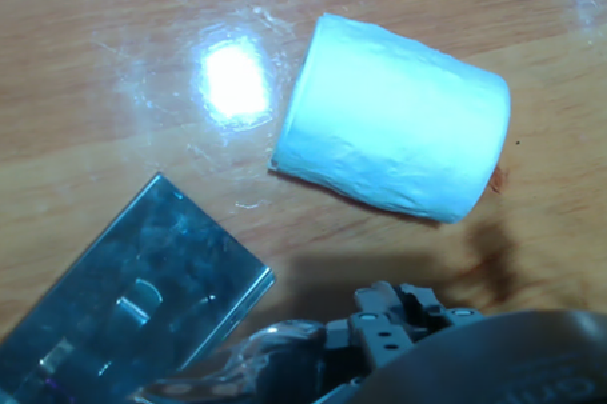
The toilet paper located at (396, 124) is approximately 110 millimetres in width.
